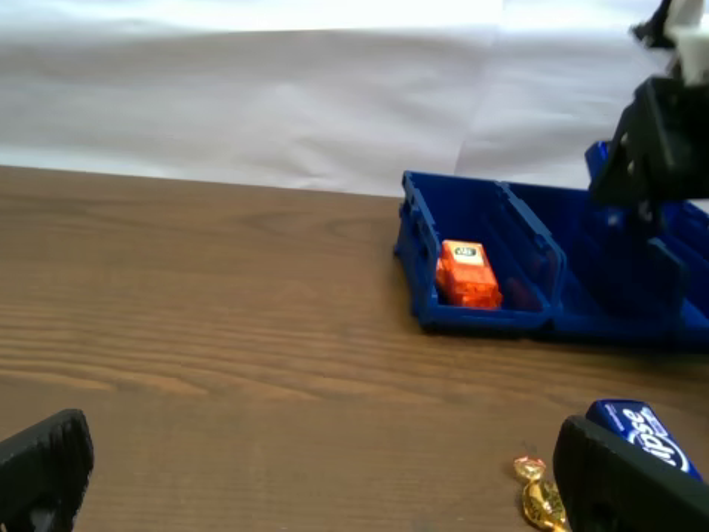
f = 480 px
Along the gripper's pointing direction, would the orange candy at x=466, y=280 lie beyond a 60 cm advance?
No.
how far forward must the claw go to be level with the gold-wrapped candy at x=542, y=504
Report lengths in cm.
Still 11.4 cm.
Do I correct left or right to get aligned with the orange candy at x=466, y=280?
I'm going with right.
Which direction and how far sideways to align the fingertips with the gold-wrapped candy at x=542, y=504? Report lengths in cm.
Best guess: 11.9 cm to the right.
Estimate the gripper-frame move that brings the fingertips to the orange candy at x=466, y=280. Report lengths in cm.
Go 10.6 cm to the right, 11.0 cm down and 27.9 cm forward.
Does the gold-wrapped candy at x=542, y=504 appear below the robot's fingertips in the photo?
Yes.
